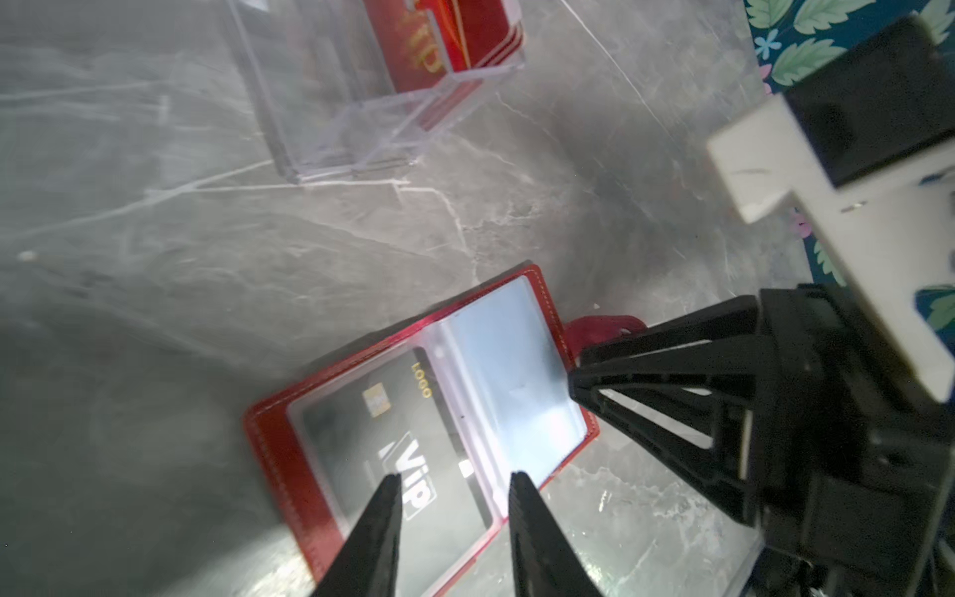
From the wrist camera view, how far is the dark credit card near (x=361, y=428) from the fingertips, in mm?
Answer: Measured at the fingertips, my distance to the dark credit card near (x=361, y=428) is 66 mm.
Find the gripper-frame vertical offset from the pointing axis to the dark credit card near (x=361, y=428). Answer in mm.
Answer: The gripper's vertical error to the dark credit card near (x=361, y=428), expressed in its own frame, is 23 mm down.
